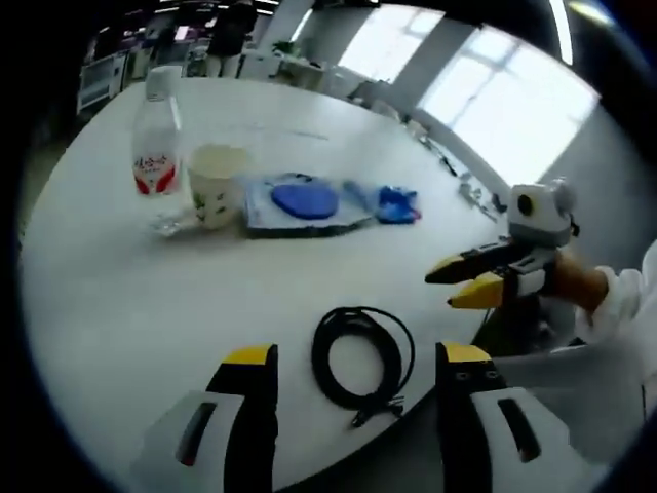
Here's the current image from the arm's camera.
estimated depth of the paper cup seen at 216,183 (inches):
6.6
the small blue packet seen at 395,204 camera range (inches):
17.1
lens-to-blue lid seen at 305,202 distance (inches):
12.0
